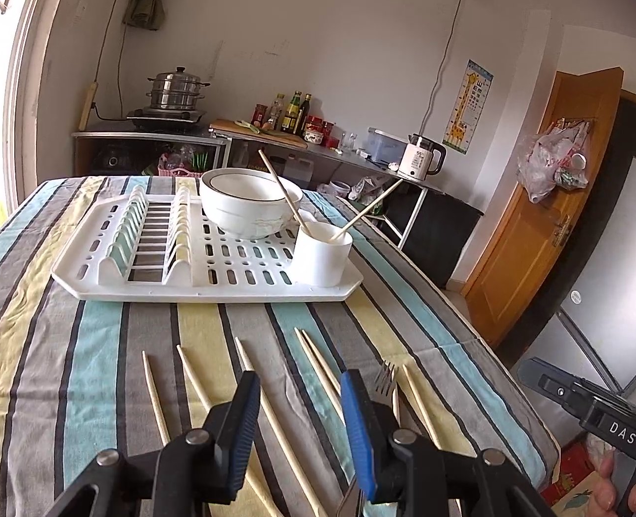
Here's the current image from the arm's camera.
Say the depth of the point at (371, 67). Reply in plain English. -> 60.6 inches from the camera.
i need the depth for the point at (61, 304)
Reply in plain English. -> Close to 9.0 inches.
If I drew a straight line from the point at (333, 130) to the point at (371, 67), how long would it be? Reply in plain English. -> About 18.9 inches, straight-line.
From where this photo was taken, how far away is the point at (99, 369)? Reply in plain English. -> The point at (99, 369) sits about 7.5 inches away.
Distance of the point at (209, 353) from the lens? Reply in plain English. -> It's roughly 9.9 inches from the lens.
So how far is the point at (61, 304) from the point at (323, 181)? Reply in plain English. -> ~68.5 inches
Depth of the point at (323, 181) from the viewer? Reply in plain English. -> It's 73.2 inches away.
